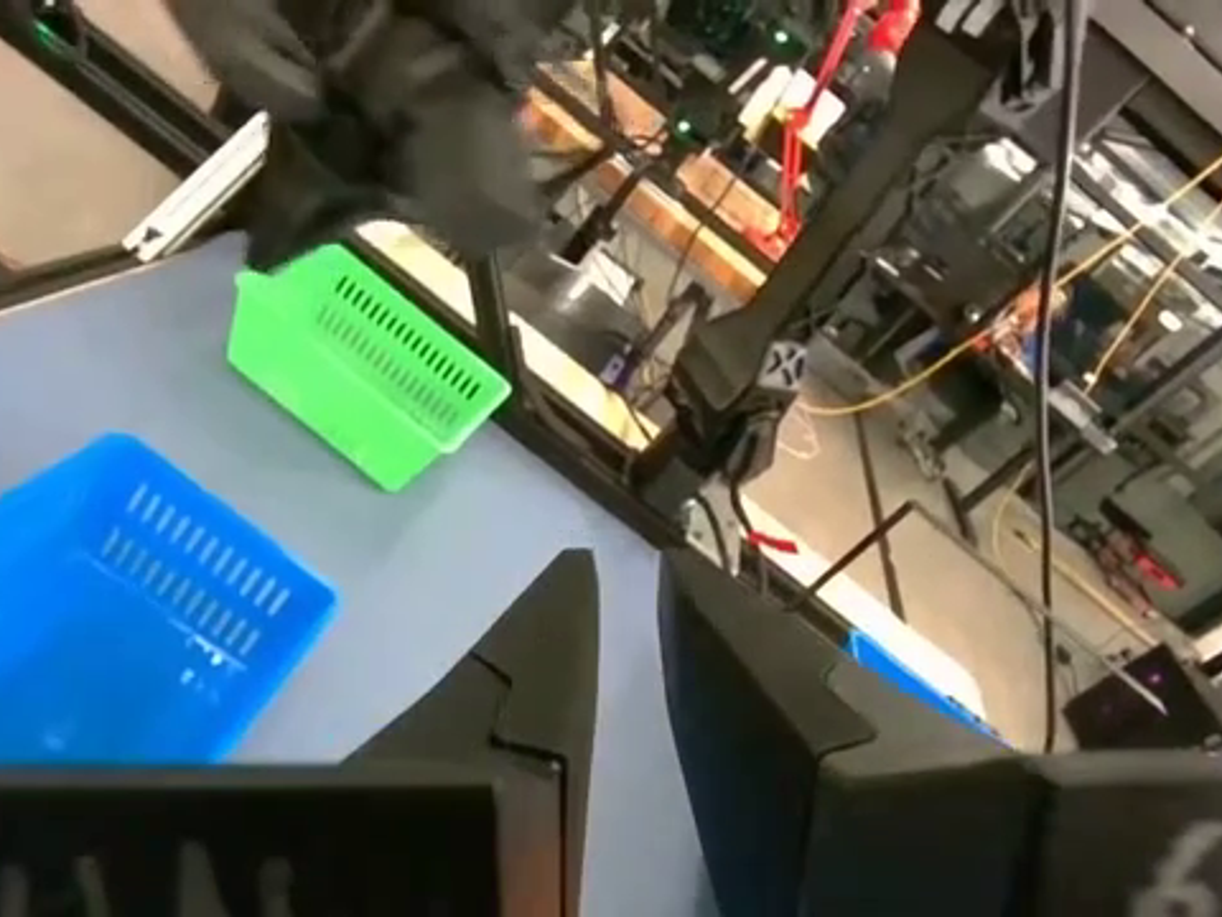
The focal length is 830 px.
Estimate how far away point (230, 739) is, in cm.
26.8
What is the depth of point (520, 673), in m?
0.071
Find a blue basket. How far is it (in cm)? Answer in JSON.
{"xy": [90, 627], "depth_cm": 32.2}
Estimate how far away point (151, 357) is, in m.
0.451
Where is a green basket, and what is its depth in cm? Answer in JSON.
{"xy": [350, 383], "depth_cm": 45.4}
